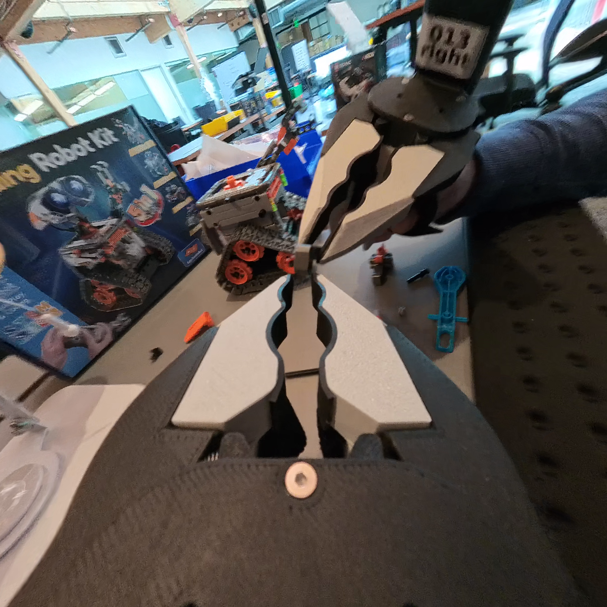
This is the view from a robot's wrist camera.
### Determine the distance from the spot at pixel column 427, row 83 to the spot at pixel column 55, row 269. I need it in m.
0.419m

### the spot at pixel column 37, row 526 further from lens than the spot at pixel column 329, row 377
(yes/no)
yes

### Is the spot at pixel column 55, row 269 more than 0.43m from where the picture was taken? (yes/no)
no

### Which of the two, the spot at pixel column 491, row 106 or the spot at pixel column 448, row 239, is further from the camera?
the spot at pixel column 491, row 106

